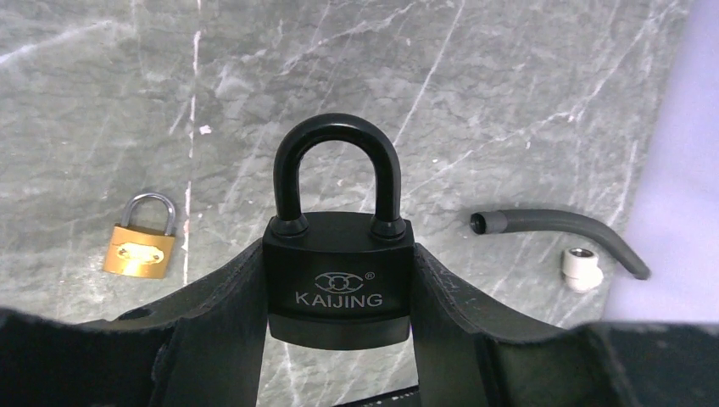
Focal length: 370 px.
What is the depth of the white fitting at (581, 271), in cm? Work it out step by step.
Real span ≈ 5.7 cm
Edge pixels: (574, 248), (588, 290)
Apparent span = sqrt((588 - 574)^2 + (290 - 248)^2) = 44 px
Distance = focal length * real span / apparent span = 370 * 5.7 / 44 = 47.9 cm
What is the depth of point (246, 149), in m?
0.27
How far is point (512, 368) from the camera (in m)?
0.05
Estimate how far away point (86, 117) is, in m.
0.22
